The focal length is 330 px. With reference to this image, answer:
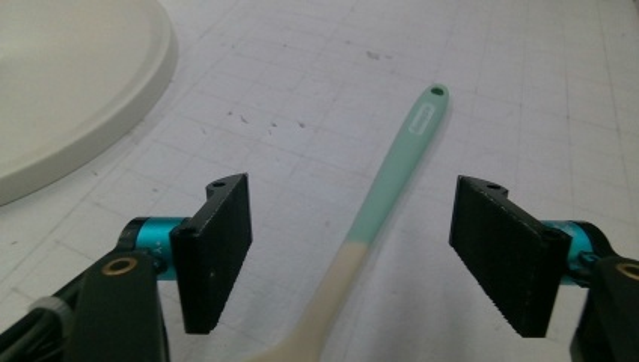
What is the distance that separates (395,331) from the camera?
11.1 centimetres

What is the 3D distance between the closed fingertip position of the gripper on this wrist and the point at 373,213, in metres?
0.028

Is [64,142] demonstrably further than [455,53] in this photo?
No

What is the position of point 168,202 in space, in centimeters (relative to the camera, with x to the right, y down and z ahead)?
(-6.5, 0.9, 14.0)

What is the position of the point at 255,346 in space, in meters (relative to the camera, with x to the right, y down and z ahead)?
(-0.021, 0.055, 0.108)

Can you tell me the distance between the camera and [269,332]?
11.1 centimetres

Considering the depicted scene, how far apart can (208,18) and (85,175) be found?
14.1 cm

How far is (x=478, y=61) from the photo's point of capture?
8.01 inches

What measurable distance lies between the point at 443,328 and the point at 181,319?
8.6 centimetres

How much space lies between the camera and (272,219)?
13.6cm

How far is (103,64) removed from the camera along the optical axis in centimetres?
18.0

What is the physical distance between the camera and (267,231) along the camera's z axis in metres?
0.133

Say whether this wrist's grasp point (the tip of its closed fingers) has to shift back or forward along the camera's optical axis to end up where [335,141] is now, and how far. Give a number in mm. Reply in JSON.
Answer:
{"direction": "forward", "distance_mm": 49}

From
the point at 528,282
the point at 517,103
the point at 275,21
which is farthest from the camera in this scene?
the point at 275,21

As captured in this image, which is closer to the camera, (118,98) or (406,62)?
(118,98)

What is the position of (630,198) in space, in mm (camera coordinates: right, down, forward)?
(138, 8, 145)

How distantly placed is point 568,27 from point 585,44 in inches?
0.80

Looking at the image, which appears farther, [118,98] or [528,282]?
[118,98]

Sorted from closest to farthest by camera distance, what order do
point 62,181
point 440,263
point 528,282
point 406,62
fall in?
point 528,282 → point 440,263 → point 62,181 → point 406,62

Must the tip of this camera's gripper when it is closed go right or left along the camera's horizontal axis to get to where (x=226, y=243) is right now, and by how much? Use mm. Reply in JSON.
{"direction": "left", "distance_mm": 33}

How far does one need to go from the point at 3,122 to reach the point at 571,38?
0.333 meters

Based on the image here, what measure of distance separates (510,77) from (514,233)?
0.158 metres

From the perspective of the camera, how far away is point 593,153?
16.0 centimetres

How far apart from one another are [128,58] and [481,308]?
0.212 m

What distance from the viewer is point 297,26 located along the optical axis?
22.4cm

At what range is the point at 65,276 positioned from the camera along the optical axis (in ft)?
0.397

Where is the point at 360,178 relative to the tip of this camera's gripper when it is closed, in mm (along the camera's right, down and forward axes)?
(9, -9, 36)
